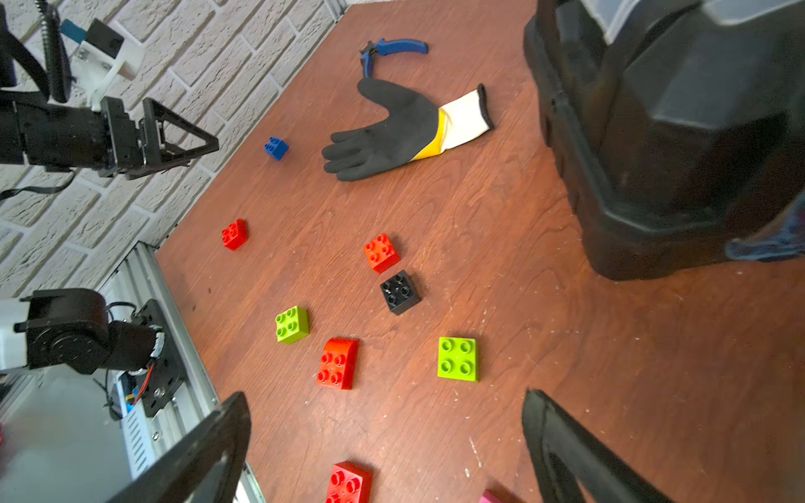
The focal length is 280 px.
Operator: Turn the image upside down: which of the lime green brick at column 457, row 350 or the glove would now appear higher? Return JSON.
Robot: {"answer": "the lime green brick"}
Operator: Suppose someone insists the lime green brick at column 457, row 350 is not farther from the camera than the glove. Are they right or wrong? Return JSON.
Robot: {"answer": "right"}
